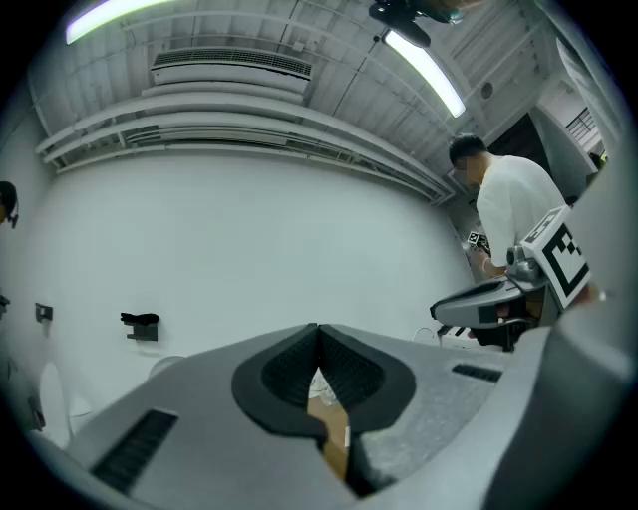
In camera coordinates, pixel [355, 314] has a depth of 1005 mm.
The scene depth at pixel [209, 176] is 1012 mm.
The image puts pixel [349, 213] at a depth of 1402 mm.
When pixel [431, 274] and pixel [287, 231] are compared by camera distance, the farther is pixel [431, 274].
Pixel [320, 122] appears at a camera distance of 1064 mm.
